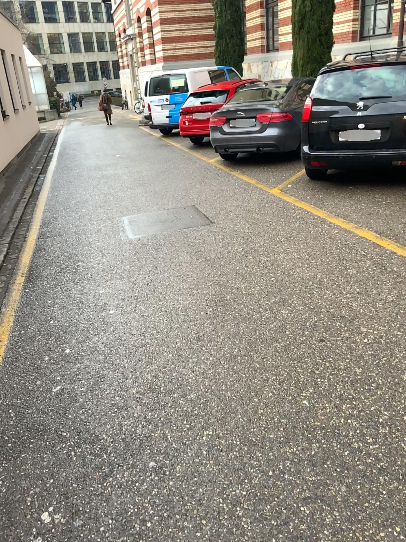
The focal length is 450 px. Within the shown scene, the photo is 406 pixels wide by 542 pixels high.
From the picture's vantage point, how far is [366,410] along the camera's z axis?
2146 millimetres

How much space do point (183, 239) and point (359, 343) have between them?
8.07ft

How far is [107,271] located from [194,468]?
2.51 meters

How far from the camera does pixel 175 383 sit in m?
2.52

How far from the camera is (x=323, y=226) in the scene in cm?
464

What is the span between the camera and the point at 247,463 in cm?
194

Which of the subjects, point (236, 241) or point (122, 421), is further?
point (236, 241)

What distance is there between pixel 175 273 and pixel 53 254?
59.6 inches

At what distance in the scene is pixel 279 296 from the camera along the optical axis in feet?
11.0

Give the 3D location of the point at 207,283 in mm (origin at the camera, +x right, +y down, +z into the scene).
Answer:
(42, 153, 3695)

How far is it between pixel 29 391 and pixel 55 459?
63 centimetres

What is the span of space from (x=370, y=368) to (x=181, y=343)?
1.14 m

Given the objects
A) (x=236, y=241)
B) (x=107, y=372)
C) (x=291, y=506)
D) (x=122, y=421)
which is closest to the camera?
(x=291, y=506)

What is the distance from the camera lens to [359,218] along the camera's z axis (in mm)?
4781

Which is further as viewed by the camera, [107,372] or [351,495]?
[107,372]

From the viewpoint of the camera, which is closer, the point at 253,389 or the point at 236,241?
the point at 253,389

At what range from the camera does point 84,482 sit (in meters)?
1.94

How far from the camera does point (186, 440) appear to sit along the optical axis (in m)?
2.11

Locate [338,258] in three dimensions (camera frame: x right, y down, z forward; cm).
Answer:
(118, -6, 388)

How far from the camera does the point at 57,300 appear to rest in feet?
12.2

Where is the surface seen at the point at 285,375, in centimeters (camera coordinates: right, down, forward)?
(46, 60, 248)

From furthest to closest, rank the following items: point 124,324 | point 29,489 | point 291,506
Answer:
point 124,324, point 29,489, point 291,506

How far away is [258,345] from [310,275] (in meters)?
1.10
